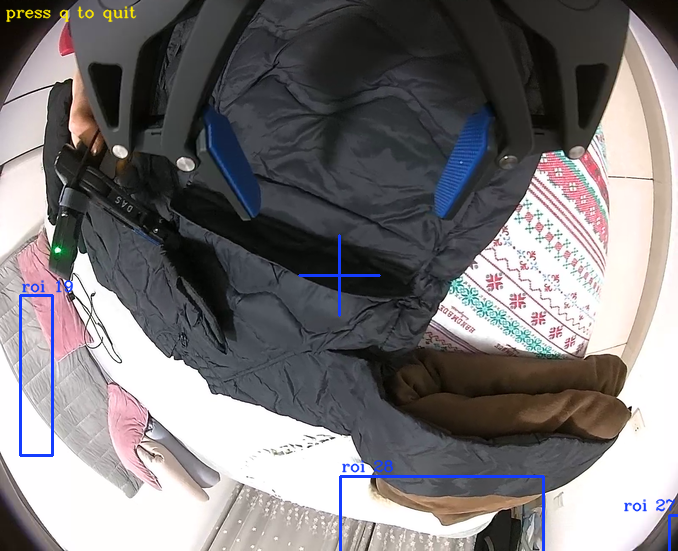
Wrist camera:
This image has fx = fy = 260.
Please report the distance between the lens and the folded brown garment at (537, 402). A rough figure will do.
Approx. 165 mm.
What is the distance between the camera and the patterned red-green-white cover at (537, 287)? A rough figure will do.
Approx. 174 mm.
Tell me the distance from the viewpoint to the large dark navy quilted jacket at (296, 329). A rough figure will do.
Approx. 245 mm.
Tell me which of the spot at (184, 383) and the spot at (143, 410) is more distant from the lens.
The spot at (143, 410).
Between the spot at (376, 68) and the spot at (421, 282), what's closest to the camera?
The spot at (376, 68).
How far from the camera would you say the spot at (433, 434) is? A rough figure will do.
Approx. 169 mm.
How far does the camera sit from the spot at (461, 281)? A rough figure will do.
Approx. 200 mm.
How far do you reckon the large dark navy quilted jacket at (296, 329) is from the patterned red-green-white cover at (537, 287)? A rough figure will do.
Approx. 220 mm.
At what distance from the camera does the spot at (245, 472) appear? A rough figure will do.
Approx. 825 mm.
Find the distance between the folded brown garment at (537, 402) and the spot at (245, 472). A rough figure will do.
Approx. 1139 mm.
